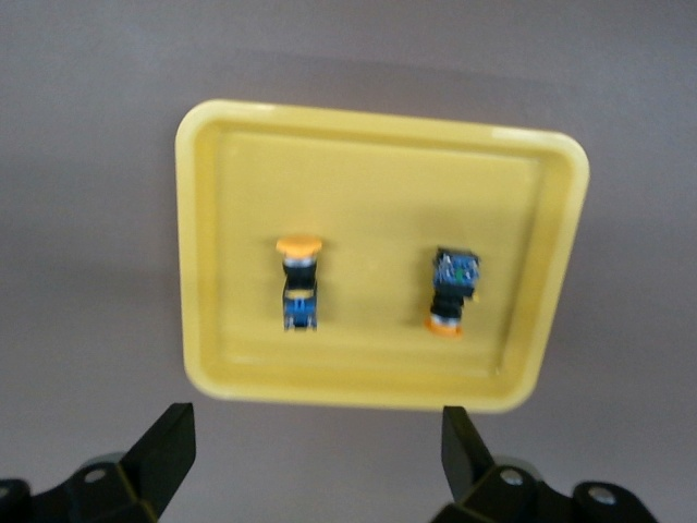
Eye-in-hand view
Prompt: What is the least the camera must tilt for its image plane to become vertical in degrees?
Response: 73

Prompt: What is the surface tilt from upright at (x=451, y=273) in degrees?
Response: 77

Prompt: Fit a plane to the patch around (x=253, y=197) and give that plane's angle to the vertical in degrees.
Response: 89

